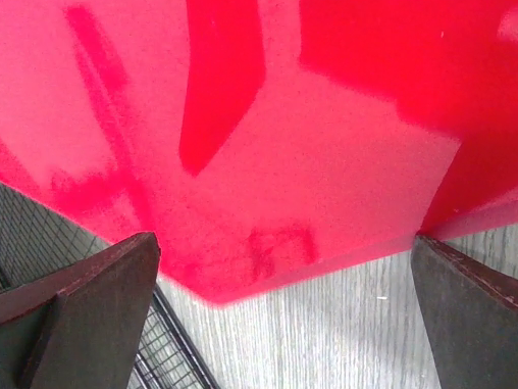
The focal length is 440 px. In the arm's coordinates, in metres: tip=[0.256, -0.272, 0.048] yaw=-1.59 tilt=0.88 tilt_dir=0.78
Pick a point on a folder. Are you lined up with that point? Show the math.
Folder: pixel (319, 97)
Going straight down, the gripper lands at: (334, 220)
Gap right in the image ≈ -0.004 m
Gap up in the image ≈ 0.047 m
Image right, in the arm's axes = (cos(yaw), sin(yaw)) = (cos(-1.59), sin(-1.59)) = (-0.019, -1.000)
Image up, in the arm's axes = (-sin(yaw), cos(yaw)) = (1.000, -0.019)
Move = gap right · image right + gap up · image up = -0.004 · (-0.019, -1.000) + 0.047 · (1.000, -0.019) = (0.047, 0.003) m
New position = tip + move = (0.256, -0.272) + (0.047, 0.003) = (0.303, -0.269) m
Length of the move = √(0.047² + 0.003²) = 0.047 m
Lined up (within 0.02 m)? 0.047 ≥ 0.02, so no
